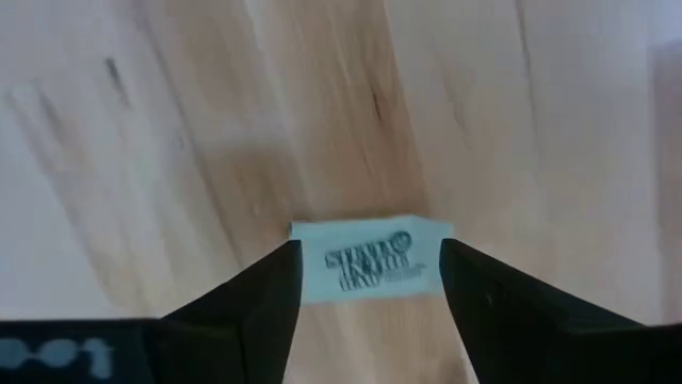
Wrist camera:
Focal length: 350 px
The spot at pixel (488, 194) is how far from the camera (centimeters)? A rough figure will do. Around 13 centimeters.
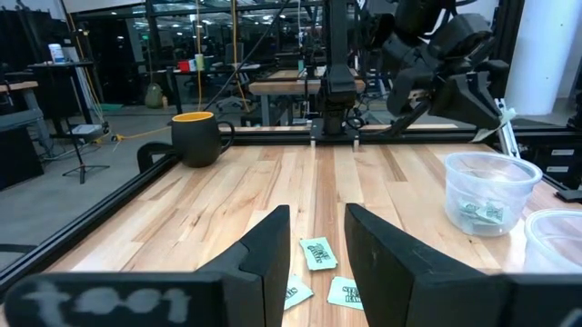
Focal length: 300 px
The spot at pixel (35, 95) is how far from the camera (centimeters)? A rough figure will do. Around 297 centimeters.
